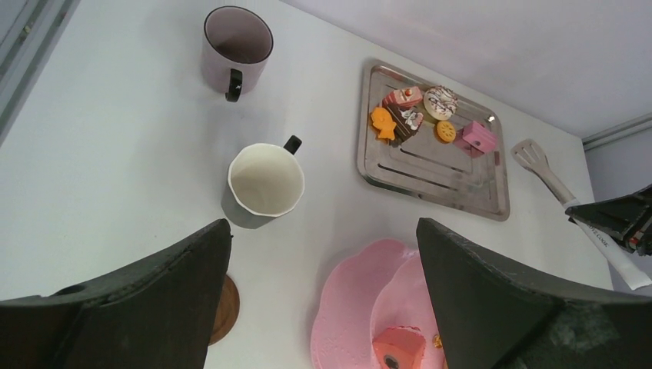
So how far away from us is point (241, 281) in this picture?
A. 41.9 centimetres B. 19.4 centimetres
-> A
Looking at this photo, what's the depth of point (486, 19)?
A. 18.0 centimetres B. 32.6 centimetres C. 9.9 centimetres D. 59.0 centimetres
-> D
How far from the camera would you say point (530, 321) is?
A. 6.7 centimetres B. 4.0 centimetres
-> A
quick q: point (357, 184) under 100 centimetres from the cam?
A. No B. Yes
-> B
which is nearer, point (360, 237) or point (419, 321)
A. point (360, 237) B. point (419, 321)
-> B
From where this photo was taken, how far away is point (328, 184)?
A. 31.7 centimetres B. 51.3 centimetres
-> B
